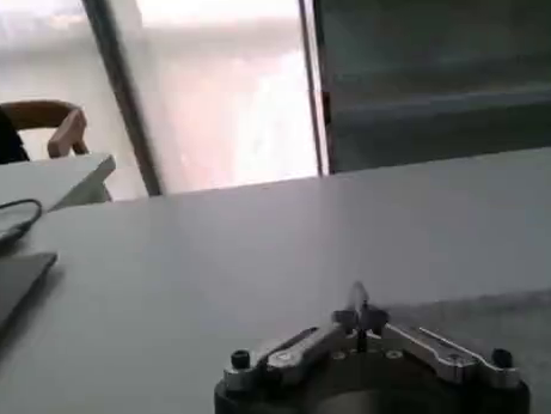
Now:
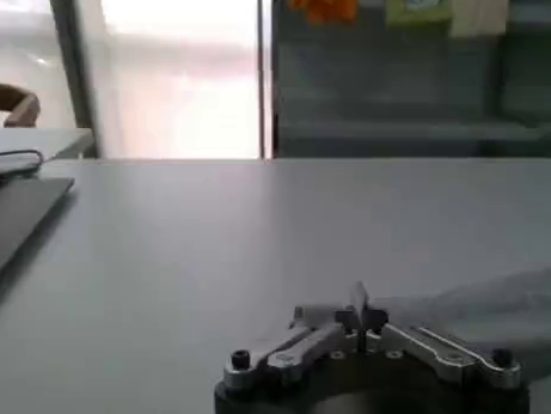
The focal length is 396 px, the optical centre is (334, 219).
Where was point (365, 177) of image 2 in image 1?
[459, 197]
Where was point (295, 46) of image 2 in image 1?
[342, 10]
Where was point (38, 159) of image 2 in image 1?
[35, 213]
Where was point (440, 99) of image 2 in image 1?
[522, 49]
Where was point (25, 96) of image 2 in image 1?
[70, 111]
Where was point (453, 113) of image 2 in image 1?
[542, 64]
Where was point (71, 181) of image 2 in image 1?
[52, 256]
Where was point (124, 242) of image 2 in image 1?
[99, 384]
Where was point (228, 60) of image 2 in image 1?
[269, 38]
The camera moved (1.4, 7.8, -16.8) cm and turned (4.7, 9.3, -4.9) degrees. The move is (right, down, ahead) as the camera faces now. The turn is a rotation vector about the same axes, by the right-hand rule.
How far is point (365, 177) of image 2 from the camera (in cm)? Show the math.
Same point in image 1: (459, 197)
Lens distortion: small
Without the rotation = (459, 197) rotated by (-4.7, -9.3, 4.9) degrees = (391, 237)
Shift in y = 237 - 177 = 60 px
Pixels from centre = 237 - 219 = 18 px
Depth = (focal length * move down - pixels from centre * move ahead) / shift = (396 * 7.8 - 18 * (-16.8)) / 60 = (3088.8 - (-302.4)) / 60 = 3391.2 / 60 = 56.5 cm
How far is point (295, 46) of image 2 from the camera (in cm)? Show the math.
Same point in image 1: (342, 10)
Lens distortion: small
Without the rotation = (342, 10) rotated by (-4.7, -9.3, 4.9) degrees = (294, 47)
Shift in x = 294 - 295 = -1 px, too small to triangulate
Estimated depth ~ 140.1 cm
